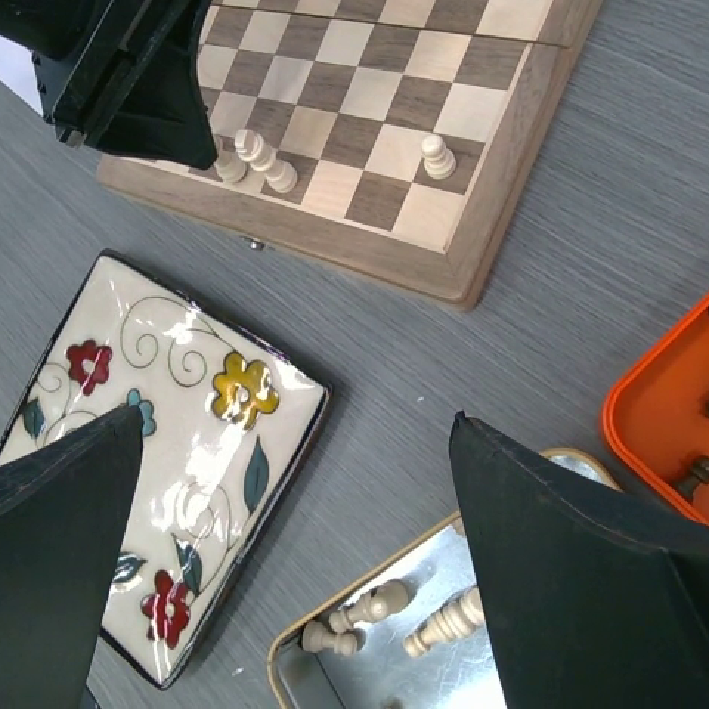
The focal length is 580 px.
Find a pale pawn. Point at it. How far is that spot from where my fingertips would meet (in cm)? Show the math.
Where the fingertips would meet: at (294, 423), depth ≈ 14.9 cm
Pale pawn: at (383, 601), depth ≈ 28.4 cm
Ahead = object depth − fingertip depth = 28.4 − 14.9 = 13.5 cm
Right of the fingertips ≈ 4.1 cm
Down from the fingertips ≈ 10.4 cm
Straight-line distance = √(ahead² + right² + down²) = √(13.5² + 4.1² + 10.4²) = 17.5 cm
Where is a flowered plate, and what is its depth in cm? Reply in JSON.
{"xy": [232, 414], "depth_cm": 35.7}
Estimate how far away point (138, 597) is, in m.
0.36
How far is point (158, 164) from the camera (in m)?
0.40
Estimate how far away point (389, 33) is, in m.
0.34
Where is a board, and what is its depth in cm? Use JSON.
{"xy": [343, 81], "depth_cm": 34.6}
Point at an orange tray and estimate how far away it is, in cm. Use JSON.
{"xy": [655, 424], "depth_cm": 27.0}
